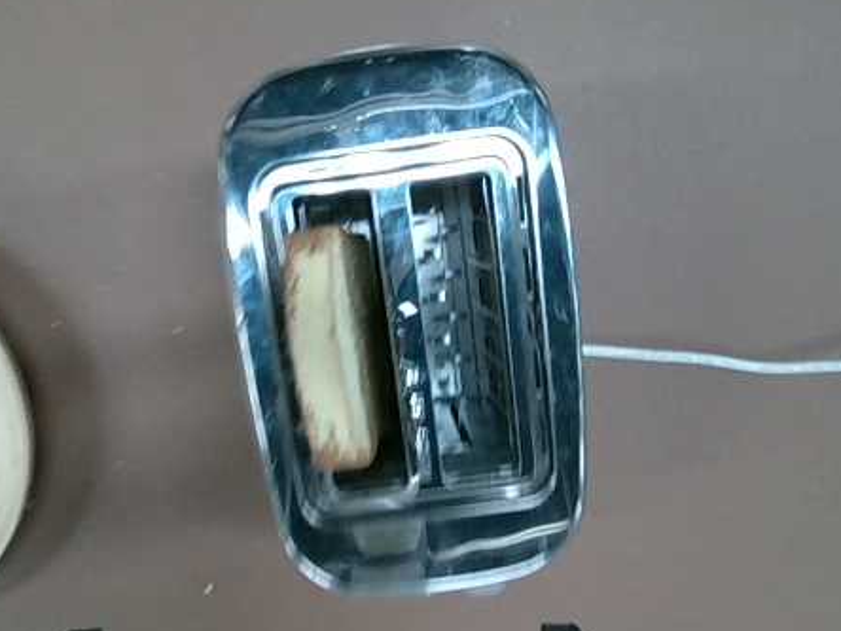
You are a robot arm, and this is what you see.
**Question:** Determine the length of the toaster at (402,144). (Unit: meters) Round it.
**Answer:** 0.25

